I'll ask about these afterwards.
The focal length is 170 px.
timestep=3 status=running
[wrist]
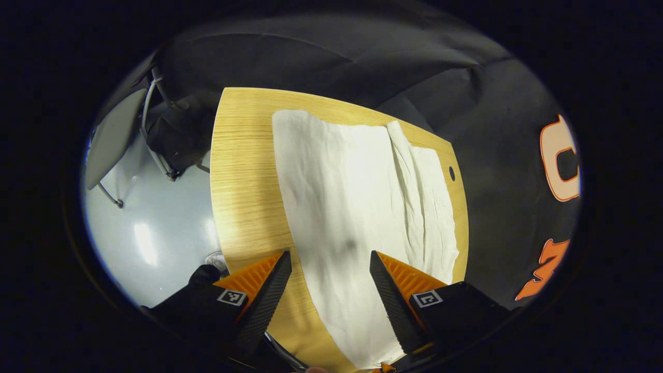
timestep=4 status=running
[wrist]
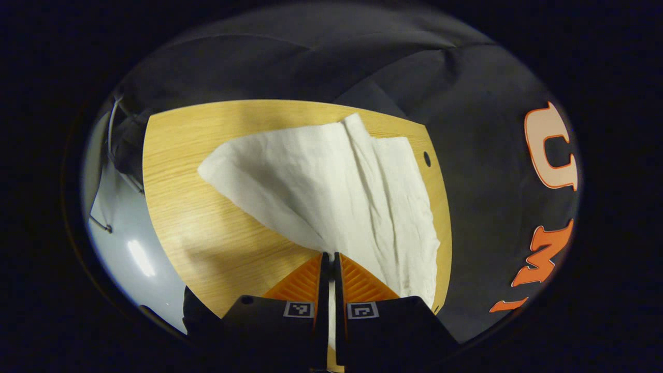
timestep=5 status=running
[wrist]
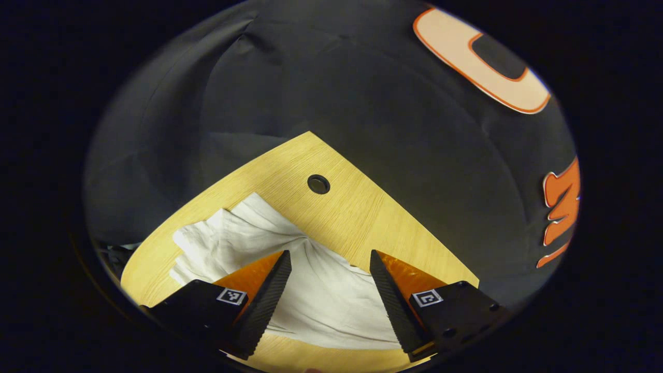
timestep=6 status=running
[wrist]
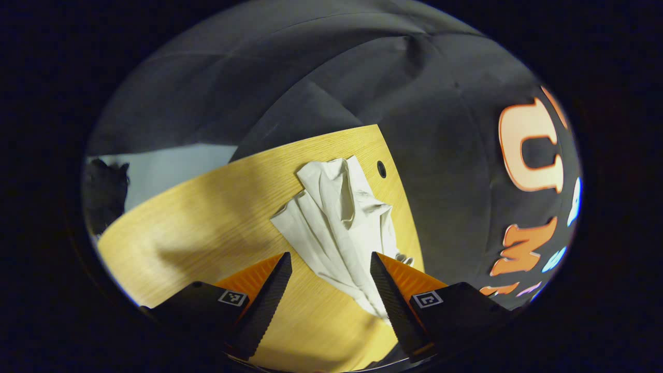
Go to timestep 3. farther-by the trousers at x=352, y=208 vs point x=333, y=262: 3 centimetres
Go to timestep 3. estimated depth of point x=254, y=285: 8 centimetres
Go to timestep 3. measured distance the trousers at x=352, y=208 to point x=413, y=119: 56 centimetres
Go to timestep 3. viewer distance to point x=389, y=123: 25 centimetres
